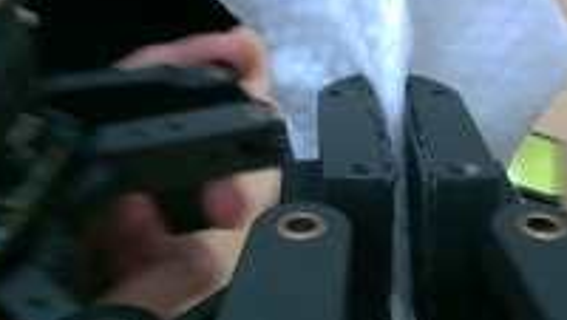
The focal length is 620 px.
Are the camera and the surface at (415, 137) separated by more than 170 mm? no
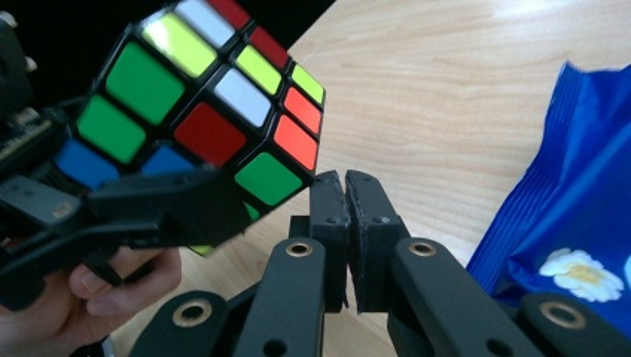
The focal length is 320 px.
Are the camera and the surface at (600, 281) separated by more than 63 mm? yes
